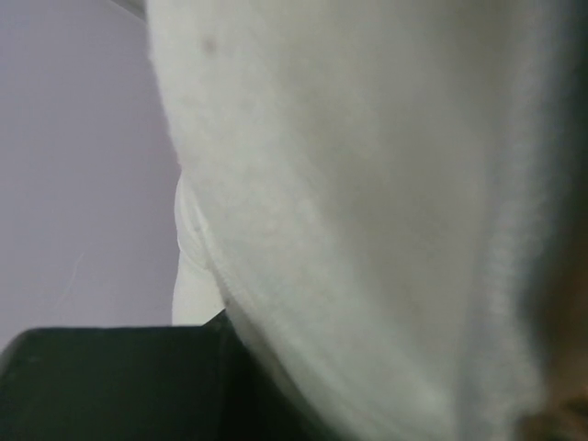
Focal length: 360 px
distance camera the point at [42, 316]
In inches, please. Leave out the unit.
12.4
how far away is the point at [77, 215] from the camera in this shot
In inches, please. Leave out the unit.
13.5
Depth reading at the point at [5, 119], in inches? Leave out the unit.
12.2
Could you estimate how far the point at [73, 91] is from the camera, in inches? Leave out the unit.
13.8
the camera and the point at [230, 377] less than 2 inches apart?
yes
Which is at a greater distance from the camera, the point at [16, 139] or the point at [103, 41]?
point at [103, 41]
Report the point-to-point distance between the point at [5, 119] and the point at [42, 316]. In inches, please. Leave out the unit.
6.9
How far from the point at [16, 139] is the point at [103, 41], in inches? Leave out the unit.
5.5
